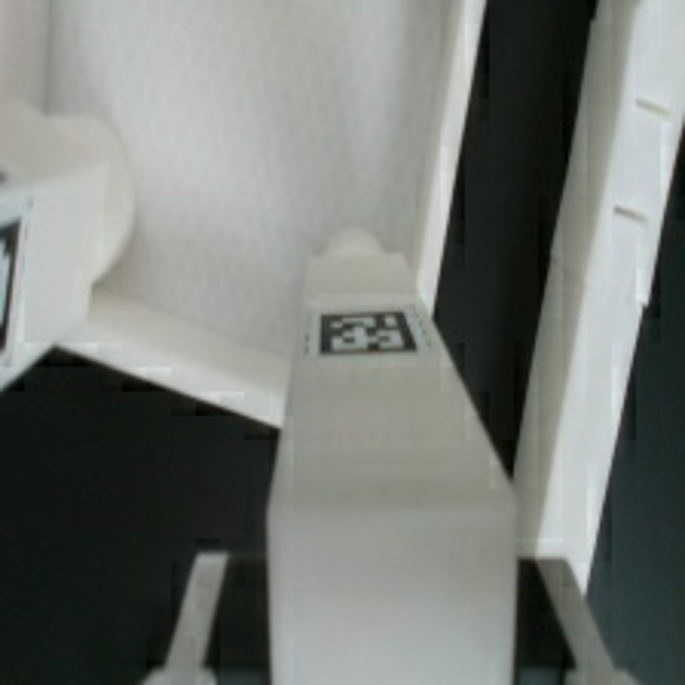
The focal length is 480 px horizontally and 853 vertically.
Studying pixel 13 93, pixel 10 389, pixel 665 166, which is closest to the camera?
pixel 665 166

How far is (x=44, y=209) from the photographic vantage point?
0.417 ft

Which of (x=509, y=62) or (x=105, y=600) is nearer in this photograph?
(x=509, y=62)

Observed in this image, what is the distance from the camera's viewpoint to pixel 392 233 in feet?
0.616

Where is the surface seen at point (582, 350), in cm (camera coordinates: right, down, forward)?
(8.0, 0.3, 16.5)

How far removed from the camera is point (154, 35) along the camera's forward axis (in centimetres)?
17.7

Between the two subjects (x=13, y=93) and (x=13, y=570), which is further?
(x=13, y=570)

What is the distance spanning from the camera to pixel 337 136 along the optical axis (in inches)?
7.17

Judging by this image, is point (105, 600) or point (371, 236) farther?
point (105, 600)

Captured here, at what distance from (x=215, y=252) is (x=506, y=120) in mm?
115

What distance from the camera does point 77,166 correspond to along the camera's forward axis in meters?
0.142

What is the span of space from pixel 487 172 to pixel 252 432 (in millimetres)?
111

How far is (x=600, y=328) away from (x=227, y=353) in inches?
5.23

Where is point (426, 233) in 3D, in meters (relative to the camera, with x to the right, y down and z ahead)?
(0.028, -0.020, 0.168)

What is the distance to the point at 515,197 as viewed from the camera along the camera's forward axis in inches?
7.33

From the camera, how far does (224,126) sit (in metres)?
0.182

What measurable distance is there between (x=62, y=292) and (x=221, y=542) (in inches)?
3.63

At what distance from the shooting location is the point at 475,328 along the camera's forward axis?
0.637ft

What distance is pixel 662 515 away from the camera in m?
0.205

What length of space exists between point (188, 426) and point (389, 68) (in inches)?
4.52

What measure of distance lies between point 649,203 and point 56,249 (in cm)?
18.1

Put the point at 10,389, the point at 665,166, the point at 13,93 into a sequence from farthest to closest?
1. the point at 10,389
2. the point at 13,93
3. the point at 665,166

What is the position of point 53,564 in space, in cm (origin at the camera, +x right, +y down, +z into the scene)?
(-12.9, 5.6, 21.2)
